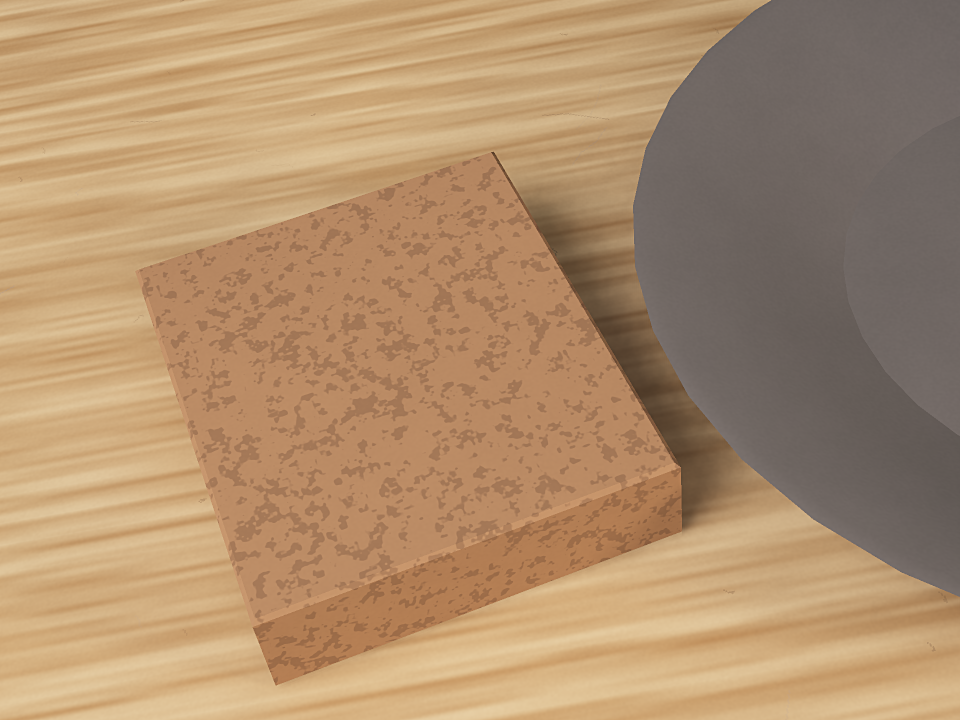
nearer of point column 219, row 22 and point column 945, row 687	point column 945, row 687
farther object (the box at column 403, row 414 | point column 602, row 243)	point column 602, row 243
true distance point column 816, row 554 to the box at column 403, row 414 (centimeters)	7.6
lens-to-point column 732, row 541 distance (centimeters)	28.7
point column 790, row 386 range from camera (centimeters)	29.1
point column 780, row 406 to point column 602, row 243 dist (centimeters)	6.8
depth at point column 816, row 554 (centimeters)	28.3
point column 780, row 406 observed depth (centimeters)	28.6
